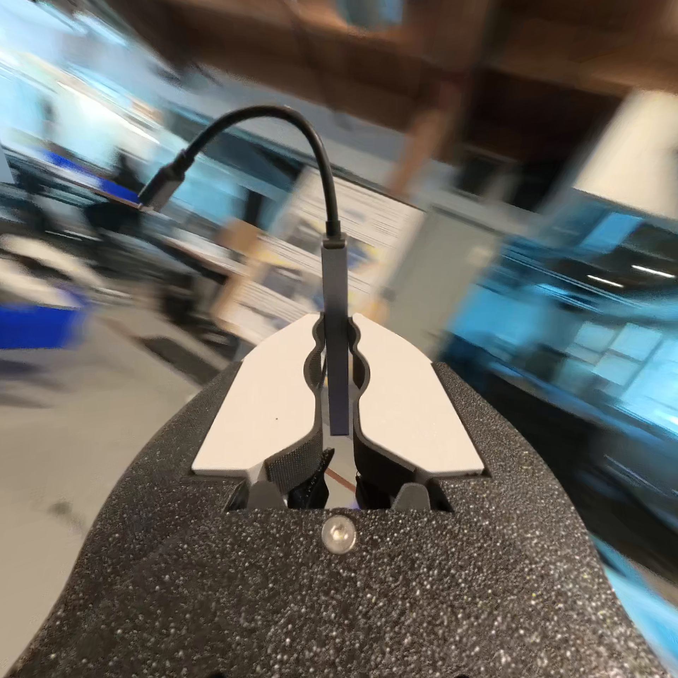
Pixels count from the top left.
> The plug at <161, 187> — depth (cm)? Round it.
The camera is 15 centimetres from the plug at <161, 187>.
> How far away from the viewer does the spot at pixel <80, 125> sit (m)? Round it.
About 4.40 metres from the camera.
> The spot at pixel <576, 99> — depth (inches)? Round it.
Maybe 102 inches.
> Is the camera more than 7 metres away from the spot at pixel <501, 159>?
No.
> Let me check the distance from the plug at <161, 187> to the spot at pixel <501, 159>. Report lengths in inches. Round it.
approx 169 inches
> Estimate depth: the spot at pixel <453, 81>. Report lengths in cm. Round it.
I'd estimate 236 centimetres.
